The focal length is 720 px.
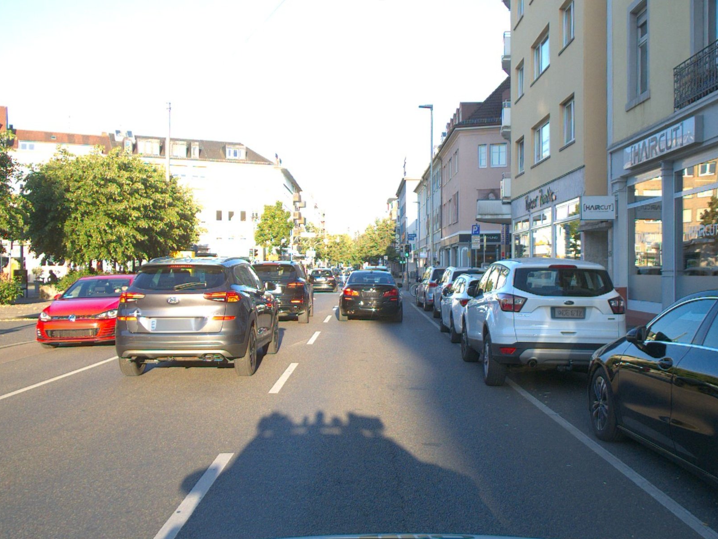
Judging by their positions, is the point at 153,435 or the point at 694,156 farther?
the point at 694,156

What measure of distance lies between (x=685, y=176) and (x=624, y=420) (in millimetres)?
11453

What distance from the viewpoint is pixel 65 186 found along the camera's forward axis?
1310 inches

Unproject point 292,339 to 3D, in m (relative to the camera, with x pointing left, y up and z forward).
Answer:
(1.46, -1.46, 15.99)

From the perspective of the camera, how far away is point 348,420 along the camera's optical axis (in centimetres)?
738

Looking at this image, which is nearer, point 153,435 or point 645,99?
point 153,435

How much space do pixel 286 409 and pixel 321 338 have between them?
8152 mm

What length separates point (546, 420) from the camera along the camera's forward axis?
24.3ft

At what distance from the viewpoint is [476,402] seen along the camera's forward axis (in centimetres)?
852

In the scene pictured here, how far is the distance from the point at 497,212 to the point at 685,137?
741 inches

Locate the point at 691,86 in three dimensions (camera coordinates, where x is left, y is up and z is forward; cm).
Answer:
(-673, 354, 1449)

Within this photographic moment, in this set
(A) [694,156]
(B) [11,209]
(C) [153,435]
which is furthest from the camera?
(B) [11,209]

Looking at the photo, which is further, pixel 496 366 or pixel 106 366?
pixel 106 366

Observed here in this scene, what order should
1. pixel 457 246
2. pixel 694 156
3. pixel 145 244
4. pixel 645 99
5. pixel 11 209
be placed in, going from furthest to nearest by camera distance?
1. pixel 457 246
2. pixel 145 244
3. pixel 11 209
4. pixel 645 99
5. pixel 694 156

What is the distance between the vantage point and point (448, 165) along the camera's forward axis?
59.7 meters

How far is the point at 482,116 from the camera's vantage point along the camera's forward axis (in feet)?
171

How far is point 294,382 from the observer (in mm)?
9881

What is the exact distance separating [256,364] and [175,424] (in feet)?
11.3

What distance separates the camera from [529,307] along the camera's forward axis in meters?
9.08

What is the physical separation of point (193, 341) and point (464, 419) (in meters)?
3.94

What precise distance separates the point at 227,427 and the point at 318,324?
509 inches

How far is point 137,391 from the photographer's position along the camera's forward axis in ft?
30.0

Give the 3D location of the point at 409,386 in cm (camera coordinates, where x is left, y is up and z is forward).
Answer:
(-68, -149, 975)
